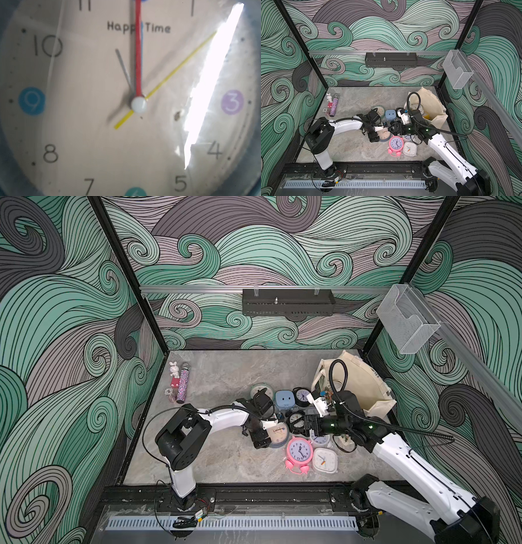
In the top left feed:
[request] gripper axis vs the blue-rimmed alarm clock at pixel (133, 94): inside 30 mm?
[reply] No
